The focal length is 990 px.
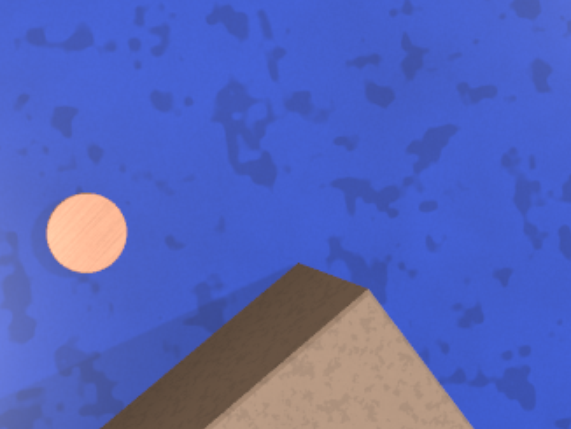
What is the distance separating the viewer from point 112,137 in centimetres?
22.8

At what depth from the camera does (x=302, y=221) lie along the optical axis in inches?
9.55

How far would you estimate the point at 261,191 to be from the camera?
0.784 ft

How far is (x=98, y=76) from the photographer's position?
0.226 m

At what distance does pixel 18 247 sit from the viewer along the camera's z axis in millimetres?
223

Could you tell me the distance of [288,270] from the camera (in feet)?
0.795

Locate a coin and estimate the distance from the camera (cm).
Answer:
[86,233], 22.5 cm

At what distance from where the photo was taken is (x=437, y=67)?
0.820ft
